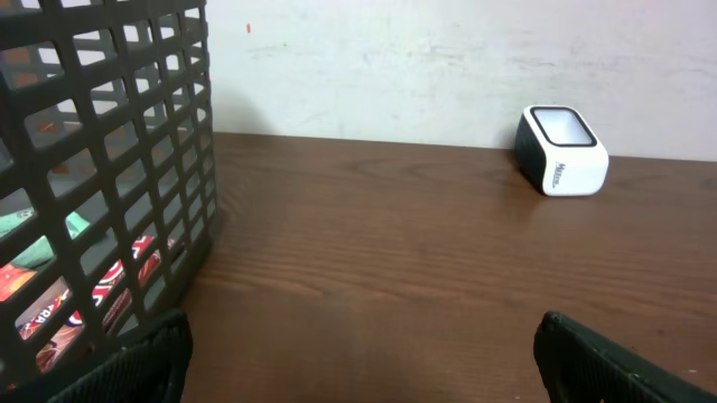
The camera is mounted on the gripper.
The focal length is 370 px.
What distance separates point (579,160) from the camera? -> 461 mm
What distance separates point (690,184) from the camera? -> 524 mm
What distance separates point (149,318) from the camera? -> 248 mm
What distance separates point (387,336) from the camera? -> 287 mm
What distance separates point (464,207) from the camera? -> 448 mm
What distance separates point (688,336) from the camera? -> 298 mm
